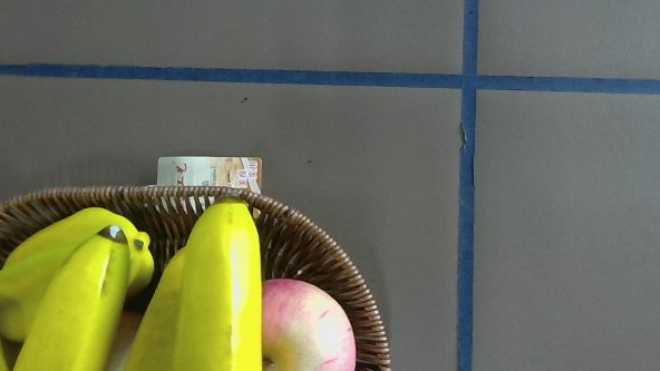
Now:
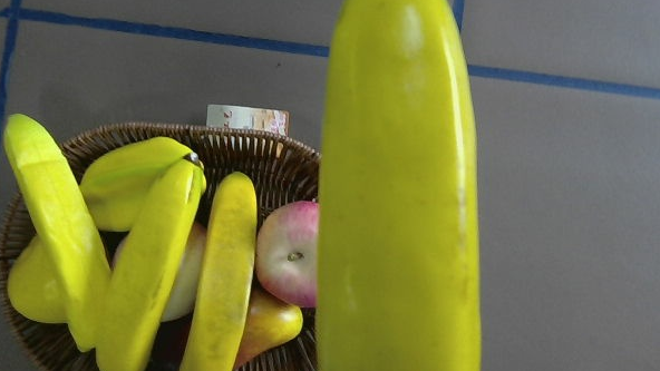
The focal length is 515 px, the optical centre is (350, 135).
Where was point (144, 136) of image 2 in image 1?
[73, 206]
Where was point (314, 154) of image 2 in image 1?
[288, 211]
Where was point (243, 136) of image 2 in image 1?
[194, 196]
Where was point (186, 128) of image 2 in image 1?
[120, 191]
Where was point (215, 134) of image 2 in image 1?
[158, 195]
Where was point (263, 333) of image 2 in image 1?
out of view
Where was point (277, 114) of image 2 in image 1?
[246, 162]
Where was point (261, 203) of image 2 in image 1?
hidden
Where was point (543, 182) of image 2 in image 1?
[614, 226]
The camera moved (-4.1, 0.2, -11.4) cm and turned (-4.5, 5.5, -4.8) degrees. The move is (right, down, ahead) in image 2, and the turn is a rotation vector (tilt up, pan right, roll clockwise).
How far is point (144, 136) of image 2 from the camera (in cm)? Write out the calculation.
In image 1: (73, 206)
Lens distortion: small
Corrected for the turn = (73, 206) rotated by (4.5, -5.5, 4.8) degrees = (4, 141)
Parallax in x = 4 - 144 = -140 px
Pixels from centre = 4 - 350 = -346 px
Depth = (focal length · move right - pixels from centre · move ahead) / parallax = (515 · (-4.1) - (-346) · (-11.4)) / (-140) = (-2111.5 - 3944.4) / (-140) = -6055.9 / (-140) = 43.3 cm
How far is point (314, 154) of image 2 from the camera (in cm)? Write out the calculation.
In image 1: (288, 211)
Lens distortion: small
Corrected for the turn = (288, 211) rotated by (4.5, -5.5, 4.8) degrees = (233, 163)
Parallax in x = 233 - 314 = -81 px
Pixels from centre = 233 - 350 = -117 px
Depth = (focal length · move right - pixels from centre · move ahead) / parallax = (515 · (-4.1) - (-117) · (-11.4)) / (-81) = (-2111.5 - 1333.8) / (-81) = -3445.3 / (-81) = 42.5 cm
